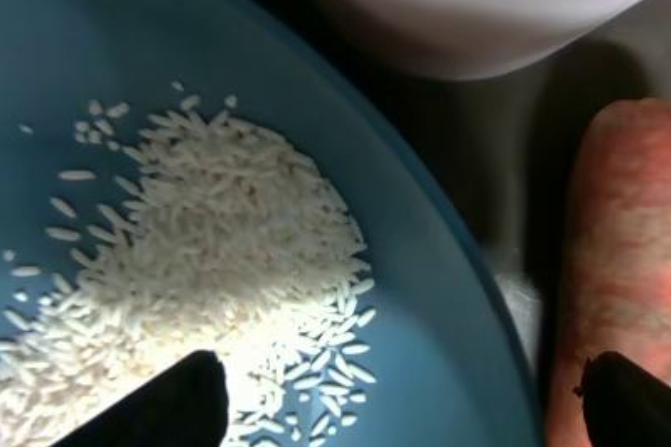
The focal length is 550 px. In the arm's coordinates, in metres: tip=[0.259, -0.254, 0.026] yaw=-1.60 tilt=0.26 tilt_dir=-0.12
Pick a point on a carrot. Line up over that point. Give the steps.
Carrot: pixel (644, 171)
Going straight down, the gripper lands at: (396, 318)
Offset right in the picture ≈ 0.043 m
Offset up in the picture ≈ 0.036 m
Picture right, in the arm's axes = (cos(yaw), sin(yaw)) = (cos(-1.60), sin(-1.60)) = (-0.029, -1.000)
Picture up, in the arm's axes = (-sin(yaw), cos(yaw)) = (1.000, -0.029)
Move = offset right * picture right + offset up * picture up = 0.043 * (-0.029, -1.000) + 0.036 * (1.000, -0.029) = (0.035, -0.044) m
Target = tip + move = (0.259, -0.254) + (0.035, -0.044) = (0.294, -0.298) m
Length of the move = sqrt(0.035^2 + (-0.044)^2) = 0.056 m
Lined up to begin with (within 0.02 m)? 0.056 >= 0.02, so no
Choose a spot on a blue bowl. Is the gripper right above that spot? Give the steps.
Blue bowl: pixel (34, 12)
Going straight down, the gripper lands at: (396, 318)
Offset right in the picture ≈ -0.073 m
Offset up in the picture ≈ 0.063 m
Picture right, in the arm's axes = (cos(yaw), sin(yaw)) = (cos(-1.60), sin(-1.60)) = (-0.029, -1.000)
Picture up, in the arm's axes = (-sin(yaw), cos(yaw)) = (1.000, -0.029)
Move = offset right * picture right + offset up * picture up = -0.073 * (-0.029, -1.000) + 0.063 * (1.000, -0.029) = (0.065, 0.071) m
Target = tip + move = (0.259, -0.254) + (0.065, 0.071) = (0.324, -0.183) m
Length of the move = sqrt(0.065^2 + 0.071^2) = 0.096 m
Lined up (within 0.02 m)? 0.096 >= 0.02, so no
